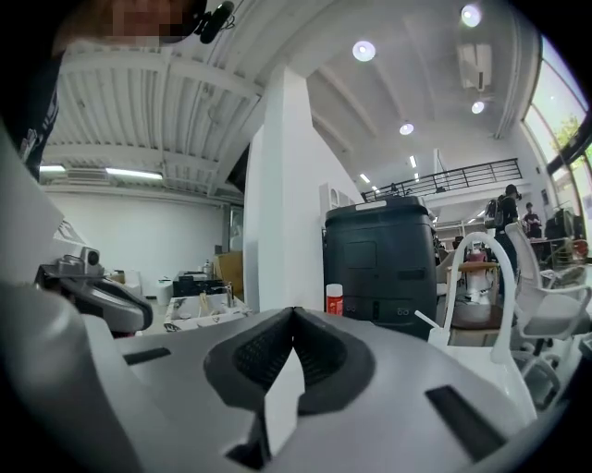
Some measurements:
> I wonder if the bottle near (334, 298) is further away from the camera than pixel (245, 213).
no
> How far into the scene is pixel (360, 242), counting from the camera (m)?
0.602 meters
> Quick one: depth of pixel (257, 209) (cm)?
144.8 centimeters
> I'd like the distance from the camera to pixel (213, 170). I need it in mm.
2230 millimeters
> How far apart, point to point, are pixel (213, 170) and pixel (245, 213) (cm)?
165.0 centimeters
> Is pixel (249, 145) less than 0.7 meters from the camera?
no
